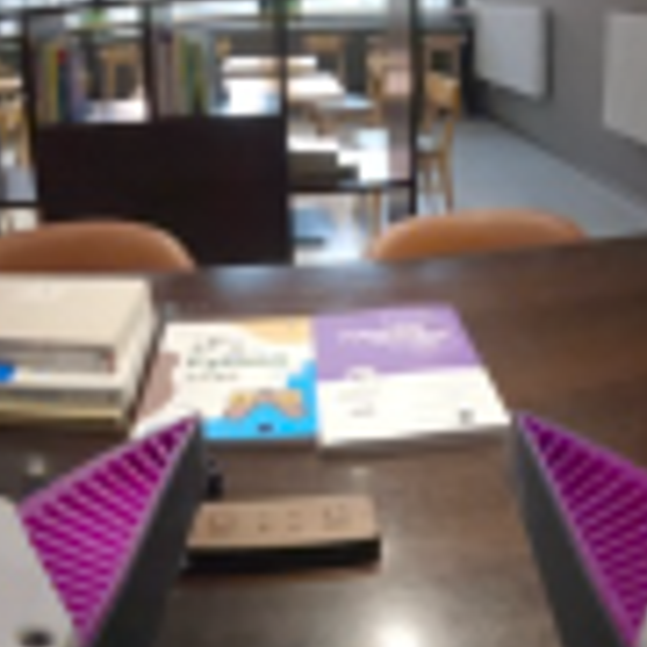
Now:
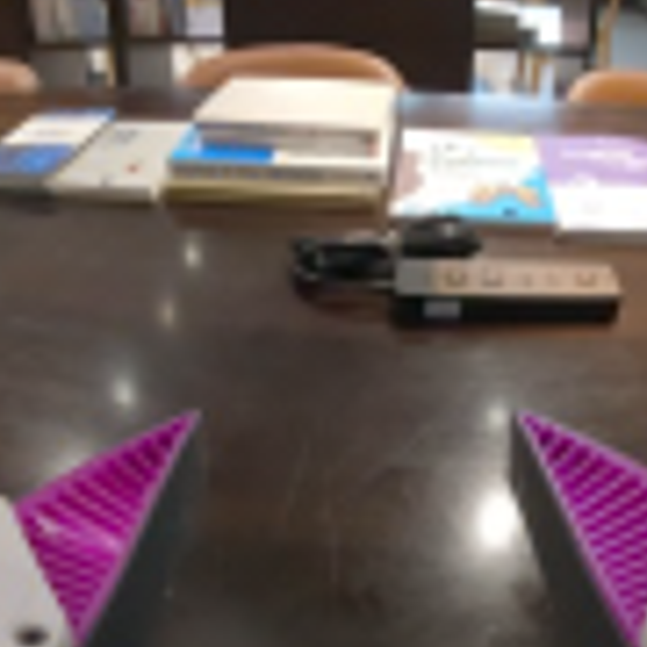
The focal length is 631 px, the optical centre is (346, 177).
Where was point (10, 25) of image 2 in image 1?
out of view
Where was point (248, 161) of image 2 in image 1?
out of view
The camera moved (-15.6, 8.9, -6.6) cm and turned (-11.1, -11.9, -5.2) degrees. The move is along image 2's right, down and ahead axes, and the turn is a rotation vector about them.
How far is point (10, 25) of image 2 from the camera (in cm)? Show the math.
Match in image 1: out of view, so can't triangulate
Estimated depth ≈ 205.4 cm
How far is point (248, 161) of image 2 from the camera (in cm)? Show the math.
Match in image 1: out of view, so can't triangulate
Estimated depth ≈ 75.5 cm
